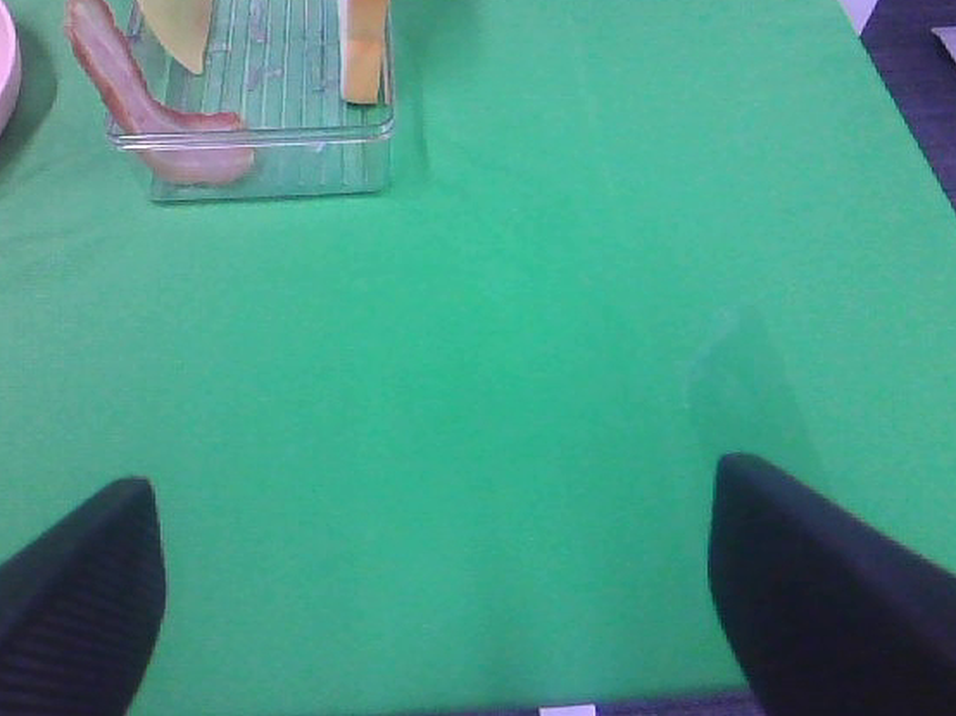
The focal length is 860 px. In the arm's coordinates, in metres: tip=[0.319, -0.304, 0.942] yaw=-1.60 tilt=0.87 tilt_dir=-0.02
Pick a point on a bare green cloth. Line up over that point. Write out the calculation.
Bare green cloth: pixel (440, 352)
Spot straight below the gripper: (414, 681)
Gap right in the image ≈ 0.012 m
Gap up in the image ≈ 0.136 m
Image right, in the arm's axes = (cos(yaw), sin(yaw)) = (cos(-1.60), sin(-1.60)) = (-0.029, -1.000)
Image up, in the arm's axes = (-sin(yaw), cos(yaw)) = (1.000, -0.029)
Move = gap right × image right + gap up × image up = 0.012 × (-0.029, -1.000) + 0.136 × (1.000, -0.029) = (0.136, -0.016) m
Goal = tip + move = (0.319, -0.304) + (0.136, -0.016) = (0.455, -0.320) m
Length of the move = √(0.136² + (-0.016)²) = 0.137 m
Lined up before moving (within 0.02 m)? 0.137 ≥ 0.02, so no
